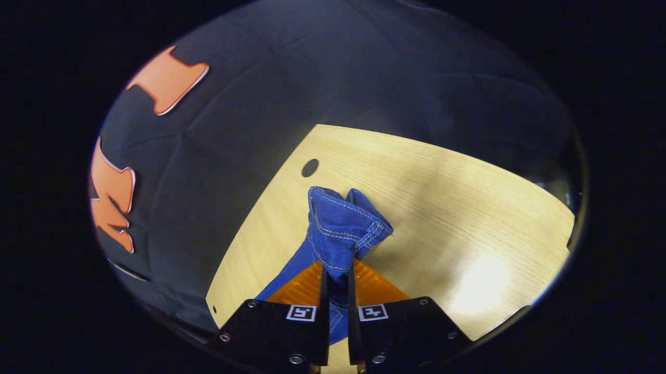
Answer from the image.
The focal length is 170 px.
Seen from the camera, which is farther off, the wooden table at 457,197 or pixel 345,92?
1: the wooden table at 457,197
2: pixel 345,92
2
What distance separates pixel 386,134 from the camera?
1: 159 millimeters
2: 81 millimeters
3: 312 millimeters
3
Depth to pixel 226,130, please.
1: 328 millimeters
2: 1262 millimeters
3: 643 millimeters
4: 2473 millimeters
1
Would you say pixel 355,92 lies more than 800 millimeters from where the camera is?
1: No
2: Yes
1
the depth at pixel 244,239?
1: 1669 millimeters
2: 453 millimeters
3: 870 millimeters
2
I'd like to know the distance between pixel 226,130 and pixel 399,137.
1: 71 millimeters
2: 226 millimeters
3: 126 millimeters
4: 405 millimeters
4
